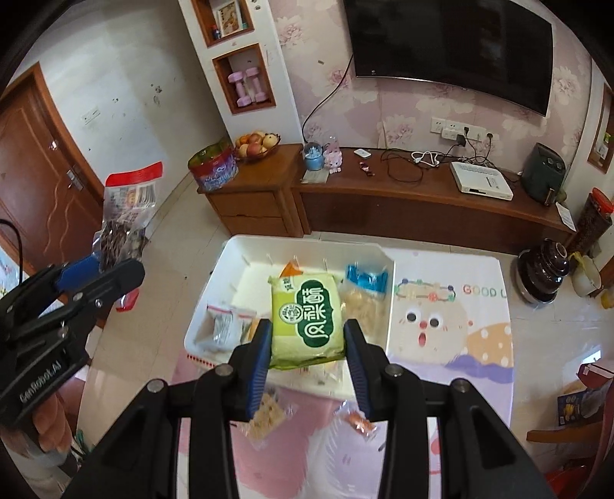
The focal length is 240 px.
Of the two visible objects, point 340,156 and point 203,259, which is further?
point 203,259

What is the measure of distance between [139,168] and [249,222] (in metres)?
1.328

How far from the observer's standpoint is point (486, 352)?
300 mm

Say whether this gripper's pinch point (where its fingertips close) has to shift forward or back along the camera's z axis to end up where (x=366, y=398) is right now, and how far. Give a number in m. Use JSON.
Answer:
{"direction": "back", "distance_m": 0.058}

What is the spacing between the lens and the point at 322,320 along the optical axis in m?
0.114

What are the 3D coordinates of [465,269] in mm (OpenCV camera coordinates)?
(320, 10, 398)

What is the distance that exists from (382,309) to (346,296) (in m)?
0.063

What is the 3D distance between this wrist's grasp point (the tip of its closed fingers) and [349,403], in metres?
0.267

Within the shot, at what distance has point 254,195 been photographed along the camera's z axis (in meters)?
1.070

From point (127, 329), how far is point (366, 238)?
1.725m

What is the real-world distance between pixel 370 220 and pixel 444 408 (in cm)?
120.3

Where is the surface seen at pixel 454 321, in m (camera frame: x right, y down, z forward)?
(0.260, 0.101, 0.350)

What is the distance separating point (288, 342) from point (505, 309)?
45.4 centimetres

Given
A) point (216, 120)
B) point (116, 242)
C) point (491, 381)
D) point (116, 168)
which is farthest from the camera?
point (216, 120)

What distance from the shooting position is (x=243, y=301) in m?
0.455

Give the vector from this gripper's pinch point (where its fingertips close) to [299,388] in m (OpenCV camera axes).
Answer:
(-0.011, 0.122, 0.142)

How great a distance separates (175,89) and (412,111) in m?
2.184

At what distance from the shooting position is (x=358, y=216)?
3.924 feet

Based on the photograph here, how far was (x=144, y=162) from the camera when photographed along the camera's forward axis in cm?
157.2

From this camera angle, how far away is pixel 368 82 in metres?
0.880

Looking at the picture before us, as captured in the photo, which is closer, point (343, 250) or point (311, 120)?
point (343, 250)

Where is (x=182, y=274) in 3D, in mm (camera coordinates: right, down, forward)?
(-845, 69, 1430)

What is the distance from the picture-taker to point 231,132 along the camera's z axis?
1199mm

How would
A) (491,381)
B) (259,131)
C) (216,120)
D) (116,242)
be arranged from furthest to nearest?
1. (216,120)
2. (259,131)
3. (491,381)
4. (116,242)

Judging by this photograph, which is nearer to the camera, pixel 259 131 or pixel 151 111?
pixel 259 131

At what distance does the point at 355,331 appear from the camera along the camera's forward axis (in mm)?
106

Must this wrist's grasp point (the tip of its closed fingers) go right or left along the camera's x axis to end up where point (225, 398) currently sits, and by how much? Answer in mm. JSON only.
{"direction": "left", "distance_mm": 29}
